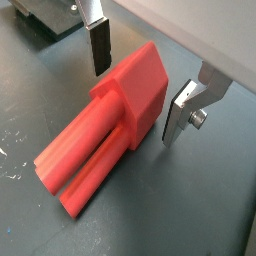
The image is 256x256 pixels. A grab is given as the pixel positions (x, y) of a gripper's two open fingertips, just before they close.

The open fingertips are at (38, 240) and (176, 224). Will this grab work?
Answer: No

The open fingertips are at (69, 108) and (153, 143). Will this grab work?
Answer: Yes

